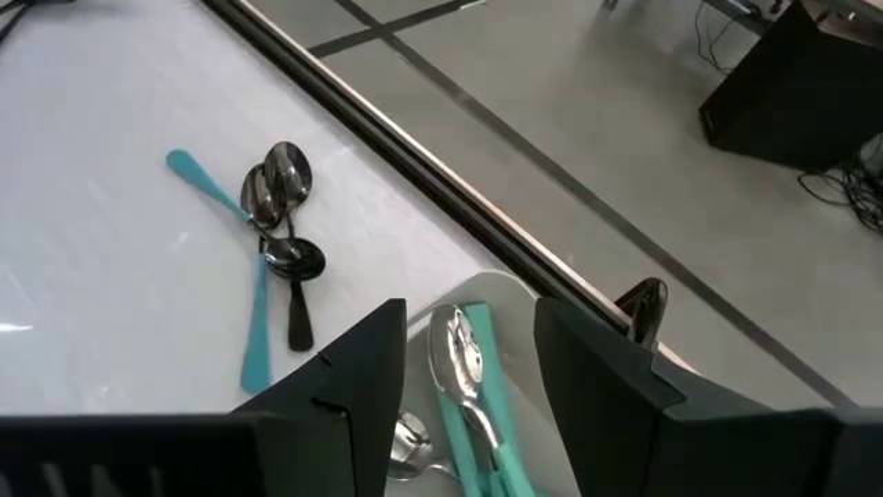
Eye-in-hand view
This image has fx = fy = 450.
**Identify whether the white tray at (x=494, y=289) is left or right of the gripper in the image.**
right

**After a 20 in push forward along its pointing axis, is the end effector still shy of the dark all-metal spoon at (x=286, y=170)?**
no

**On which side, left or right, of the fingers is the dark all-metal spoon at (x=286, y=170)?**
left

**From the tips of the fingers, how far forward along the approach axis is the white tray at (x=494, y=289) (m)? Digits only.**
0.153

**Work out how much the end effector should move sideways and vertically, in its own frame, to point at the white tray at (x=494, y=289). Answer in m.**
right: 0.021, then down: 0.065

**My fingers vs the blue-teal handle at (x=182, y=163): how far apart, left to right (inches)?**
left: 8.6

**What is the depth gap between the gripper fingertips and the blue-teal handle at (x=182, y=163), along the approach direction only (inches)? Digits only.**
10.2

